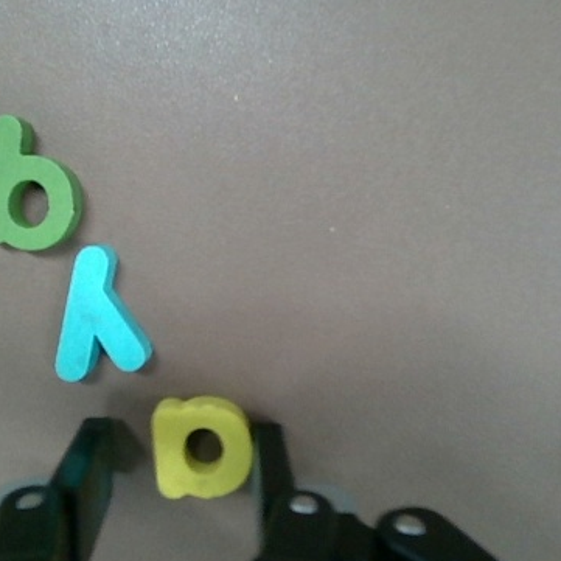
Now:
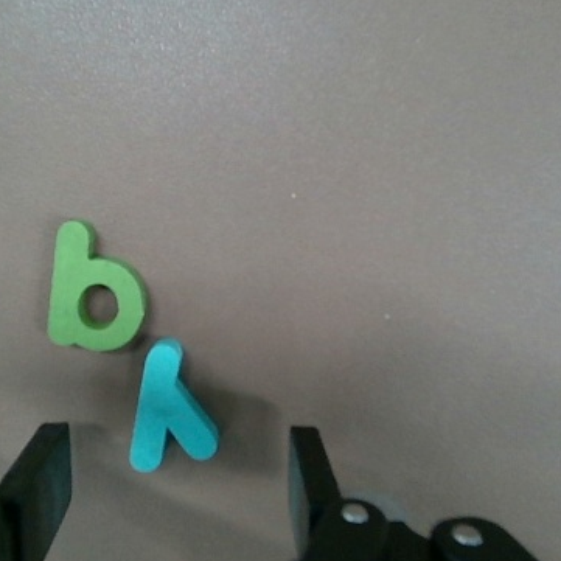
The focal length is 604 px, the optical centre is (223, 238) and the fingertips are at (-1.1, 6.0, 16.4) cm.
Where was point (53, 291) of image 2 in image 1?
out of view
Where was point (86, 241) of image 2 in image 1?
[19, 136]
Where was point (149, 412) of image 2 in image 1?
[77, 318]
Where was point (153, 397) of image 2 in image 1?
[81, 302]
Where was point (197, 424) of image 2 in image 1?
[126, 333]
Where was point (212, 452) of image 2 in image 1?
[140, 364]
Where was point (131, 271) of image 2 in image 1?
[64, 169]
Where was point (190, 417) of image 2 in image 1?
[119, 325]
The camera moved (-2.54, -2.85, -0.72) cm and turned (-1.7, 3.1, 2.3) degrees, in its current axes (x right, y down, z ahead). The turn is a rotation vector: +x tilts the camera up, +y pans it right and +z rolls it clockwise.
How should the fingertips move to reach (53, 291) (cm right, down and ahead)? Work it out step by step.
In image 1: out of view, so can't triangulate
Depth ~ 15.5 cm
Right of the camera = (x - centre x) * depth / focal length = (53 - 223) * 15.5 / 604 = -4.4 cm
Down from the camera = (y - centre y) * depth / focal length = (291 - 238) * 15.5 / 604 = 1.4 cm
Offset = (right, down, depth) - fingertips = (-4.4, 1.4, 15.5) - (-1.1, 6.0, 16.4) = (-3.3, -4.6, -0.9) cm
Between the fingers? no
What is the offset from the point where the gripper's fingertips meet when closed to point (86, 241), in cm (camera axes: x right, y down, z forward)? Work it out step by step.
In image 1: (19, 136)
Lens distortion: small
Corrected for the turn = (19, 136) rotated by (1.7, -3.1, -2.3) degrees = (-24, 124)
Parallax in y = 124 - 241 = -117 px
Pixels from centre = 124 - 238 = -114 px
Depth = (focal length * move down - pixels from centre * move ahead) / parallax = (604 * (-2.85) - (-114) * (-0.72)) / (-117) = (-1721.4 - 82.08) / (-117) = -1803.48 / (-117) = 15.4 cm
Right of the camera = (x - centre x) * depth / focal length = (86 - 223) * 15.4 / 604 = -3.5 cm
Down from the camera = (y - centre y) * depth / focal length = (241 - 238) * 15.4 / 604 = 0.1 cm
Offset = (right, down, depth) - fingertips = (-3.5, 0.1, 15.4) - (-1.1, 6.0, 16.4) = (-2.4, -5.9, -1.0) cm
Between the fingers? no
